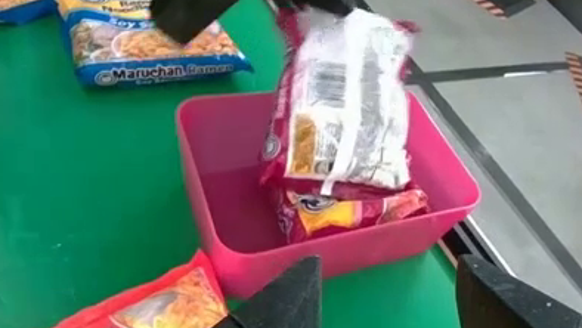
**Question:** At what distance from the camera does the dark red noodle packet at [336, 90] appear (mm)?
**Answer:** 310 mm

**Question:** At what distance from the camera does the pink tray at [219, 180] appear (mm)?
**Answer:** 370 mm

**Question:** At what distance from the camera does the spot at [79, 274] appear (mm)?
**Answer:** 304 mm

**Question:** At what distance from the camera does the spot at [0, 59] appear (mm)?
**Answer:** 414 mm

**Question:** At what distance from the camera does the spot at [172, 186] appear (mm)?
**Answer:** 361 mm

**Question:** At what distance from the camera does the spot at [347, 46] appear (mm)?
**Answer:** 314 mm

